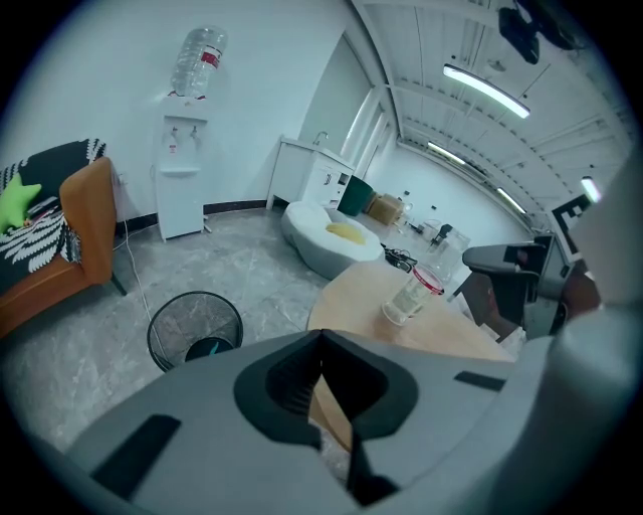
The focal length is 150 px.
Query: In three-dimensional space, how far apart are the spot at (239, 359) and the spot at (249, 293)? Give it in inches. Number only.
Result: 28.6
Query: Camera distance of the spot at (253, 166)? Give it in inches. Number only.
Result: 48.5
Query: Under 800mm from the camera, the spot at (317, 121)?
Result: No.
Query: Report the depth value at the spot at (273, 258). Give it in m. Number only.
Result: 1.001
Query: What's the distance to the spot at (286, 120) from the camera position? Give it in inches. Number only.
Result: 45.3
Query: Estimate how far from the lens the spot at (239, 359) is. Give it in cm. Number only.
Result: 6.3
